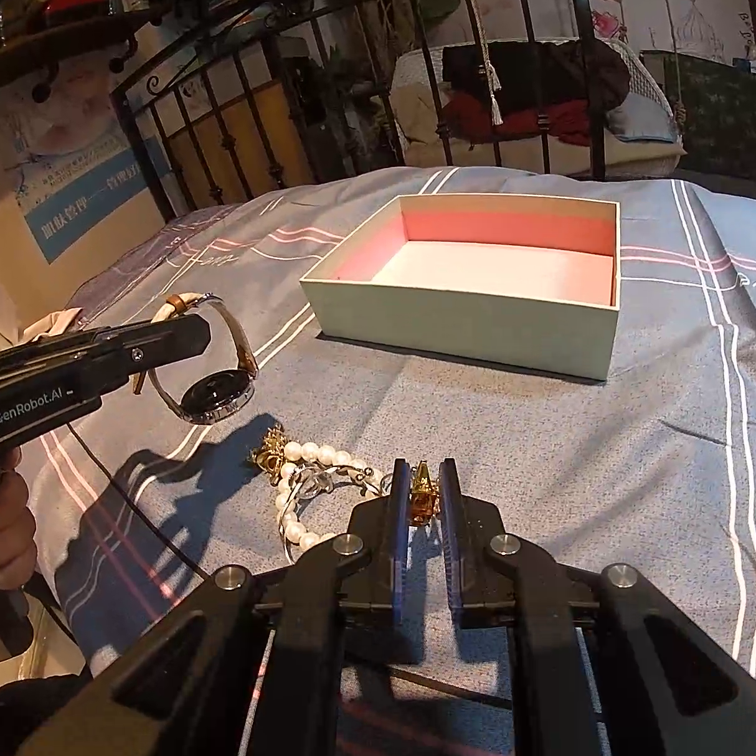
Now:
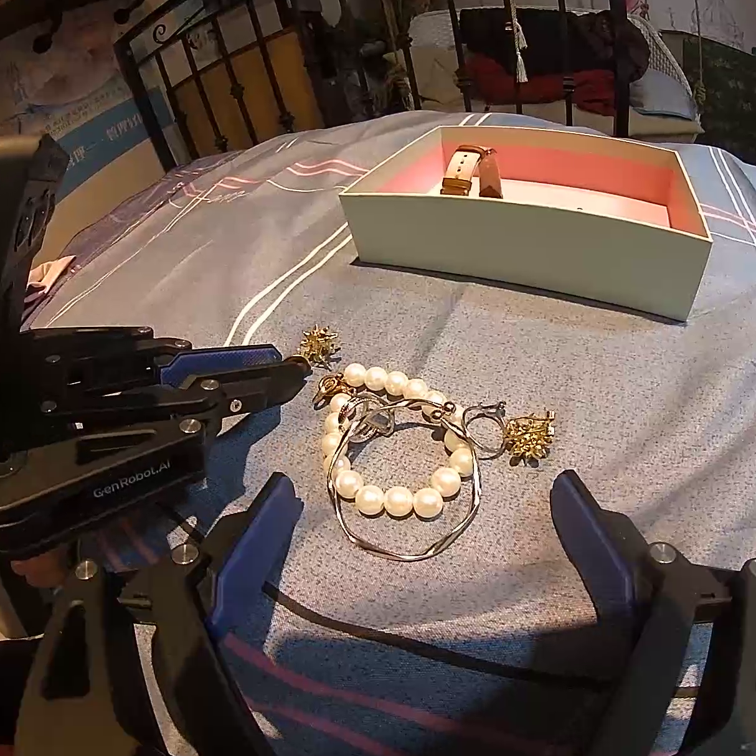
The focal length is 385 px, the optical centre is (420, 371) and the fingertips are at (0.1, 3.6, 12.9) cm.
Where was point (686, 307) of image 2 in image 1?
[604, 368]
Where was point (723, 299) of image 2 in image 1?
[649, 354]
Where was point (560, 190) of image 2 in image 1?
[509, 250]
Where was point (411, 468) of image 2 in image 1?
[344, 518]
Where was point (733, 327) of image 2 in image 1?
[651, 384]
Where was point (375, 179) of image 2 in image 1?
[334, 259]
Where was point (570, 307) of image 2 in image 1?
[495, 375]
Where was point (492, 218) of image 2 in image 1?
[423, 302]
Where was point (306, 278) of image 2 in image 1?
[278, 352]
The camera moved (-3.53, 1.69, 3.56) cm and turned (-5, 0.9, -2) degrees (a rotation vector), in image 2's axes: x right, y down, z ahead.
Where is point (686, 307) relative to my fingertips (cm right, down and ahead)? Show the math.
In image 1: (604, 368)
Lens distortion: too large to triangulate
Depth ≈ 15.4 cm
Right of the camera ≈ 13.1 cm
Down from the camera ≈ -3.1 cm
Offset = (right, down, depth) − fingertips = (13.1, -3.1, 15.4) − (0.1, 3.6, 12.9) = (13.0, -6.7, 2.5) cm
Between the fingers? no
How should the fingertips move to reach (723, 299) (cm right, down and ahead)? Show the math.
In image 1: (649, 354)
Lens distortion: too large to triangulate
Depth ≈ 16.1 cm
Right of the camera ≈ 16.8 cm
Down from the camera ≈ -3.9 cm
Offset = (right, down, depth) − fingertips = (16.8, -3.9, 16.1) − (0.1, 3.6, 12.9) = (16.7, -7.5, 3.2) cm
Between the fingers? no
